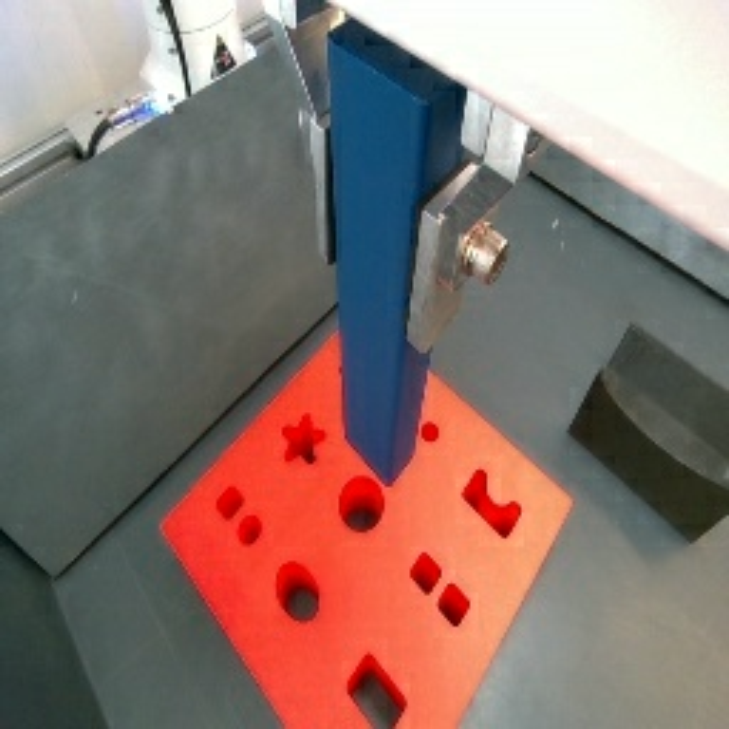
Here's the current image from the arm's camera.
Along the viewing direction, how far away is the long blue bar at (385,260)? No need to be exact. Depth: 5 inches.
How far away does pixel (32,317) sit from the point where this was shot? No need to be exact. Roughly 14 inches from the viewpoint.
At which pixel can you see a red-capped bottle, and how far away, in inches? There isn't a red-capped bottle in this view.
